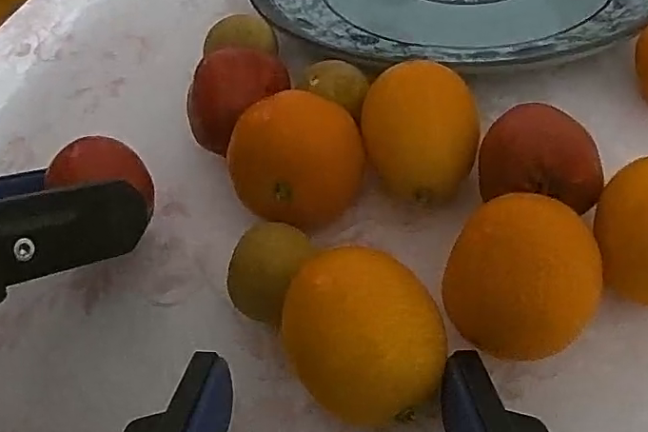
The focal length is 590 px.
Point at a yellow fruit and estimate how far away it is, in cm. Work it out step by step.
Pixel: (362, 330)
Edges: (324, 251), (401, 415)
Apparent size = √((401 − 324)² + (415 − 251)²) = 181 px
Actual size ≈ 3.6 cm
Depth = focal length × actual size / apparent size = 590 × 3.6 / 181 = 11.7 cm
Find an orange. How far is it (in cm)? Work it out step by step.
Pixel: (525, 265)
Edges: (488, 352), (562, 204)
Apparent size = √((562 − 488)² + (352 − 204)²) = 165 px
Actual size ≈ 3.3 cm
Depth = focal length × actual size / apparent size = 590 × 3.3 / 165 = 11.8 cm
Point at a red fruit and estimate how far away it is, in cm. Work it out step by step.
Pixel: (229, 81)
Edges: (191, 130), (264, 53)
Apparent size = √((264 − 191)² + (130 − 53)²) = 106 px
Actual size ≈ 3.1 cm
Depth = focal length × actual size / apparent size = 590 × 3.1 / 106 = 17.3 cm
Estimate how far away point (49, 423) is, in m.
0.140
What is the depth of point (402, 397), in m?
0.108
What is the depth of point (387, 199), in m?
0.161
